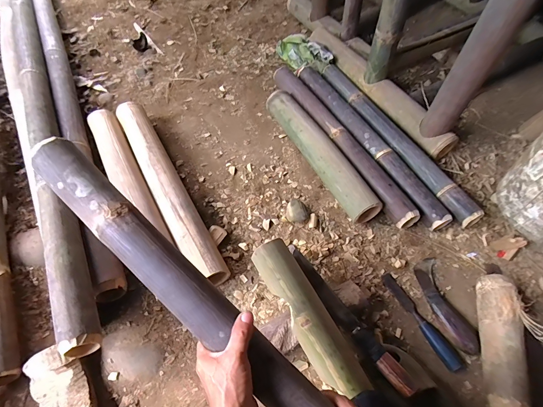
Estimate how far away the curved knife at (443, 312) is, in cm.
65.5
